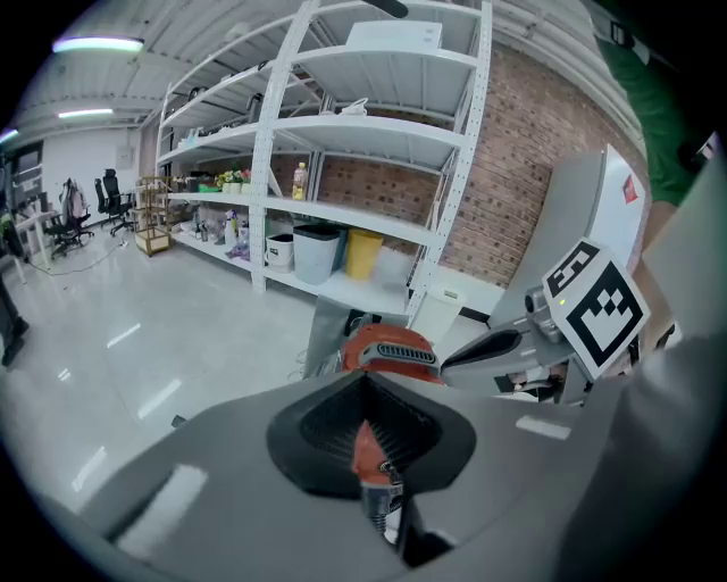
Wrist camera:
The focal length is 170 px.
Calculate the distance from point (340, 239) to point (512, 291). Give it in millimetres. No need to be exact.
Approx. 1394 millimetres.

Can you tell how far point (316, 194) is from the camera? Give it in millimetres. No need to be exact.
Approx. 1264 millimetres.

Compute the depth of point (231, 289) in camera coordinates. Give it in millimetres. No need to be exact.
Approx. 1021 millimetres.

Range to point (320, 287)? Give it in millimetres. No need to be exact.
Approx. 942 millimetres.

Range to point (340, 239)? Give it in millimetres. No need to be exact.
Approx. 997 millimetres.

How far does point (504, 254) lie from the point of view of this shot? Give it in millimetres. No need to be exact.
Approx. 1120 millimetres.

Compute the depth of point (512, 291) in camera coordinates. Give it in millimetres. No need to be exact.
Approx. 1119 millimetres.

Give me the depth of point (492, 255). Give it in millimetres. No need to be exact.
Approx. 1157 millimetres.

